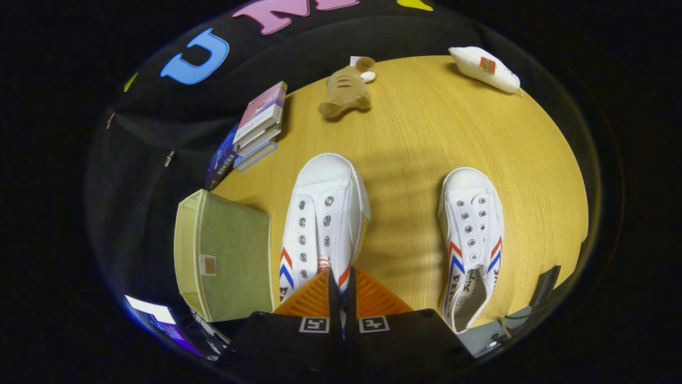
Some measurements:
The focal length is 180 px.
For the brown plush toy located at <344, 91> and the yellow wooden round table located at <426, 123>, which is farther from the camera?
Of the brown plush toy located at <344, 91> and the yellow wooden round table located at <426, 123>, the camera is farther from the brown plush toy.
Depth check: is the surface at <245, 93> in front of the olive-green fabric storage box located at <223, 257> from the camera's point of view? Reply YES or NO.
NO
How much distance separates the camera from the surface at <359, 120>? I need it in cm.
The estimated depth of the surface at <359, 120> from the camera is 36.1 centimetres.
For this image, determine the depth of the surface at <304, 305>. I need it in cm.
The depth of the surface at <304, 305> is 8.1 centimetres.
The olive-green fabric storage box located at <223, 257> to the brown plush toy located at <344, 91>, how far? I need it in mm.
distance from the olive-green fabric storage box located at <223, 257> to the brown plush toy located at <344, 91> is roughly 454 millimetres
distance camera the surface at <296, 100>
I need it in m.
The camera sees the surface at <296, 100> at a depth of 0.540 metres.
